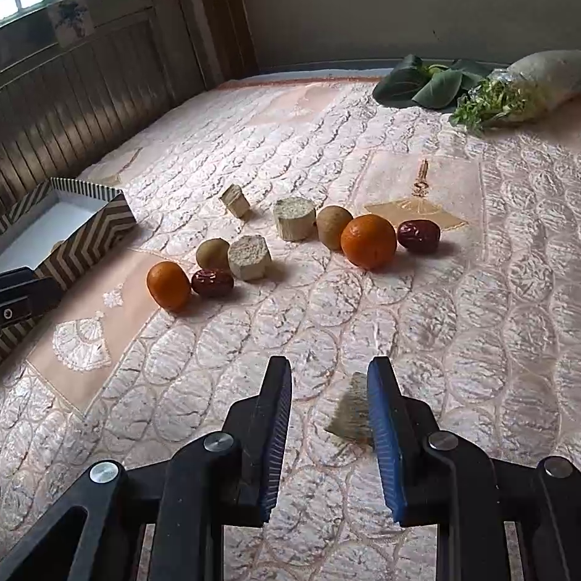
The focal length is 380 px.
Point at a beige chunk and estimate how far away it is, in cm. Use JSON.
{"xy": [249, 254], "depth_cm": 23.9}
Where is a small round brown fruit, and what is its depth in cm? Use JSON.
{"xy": [417, 234], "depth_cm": 23.0}
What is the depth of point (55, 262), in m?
0.259
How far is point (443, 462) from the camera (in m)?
0.070
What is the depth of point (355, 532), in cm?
12.7
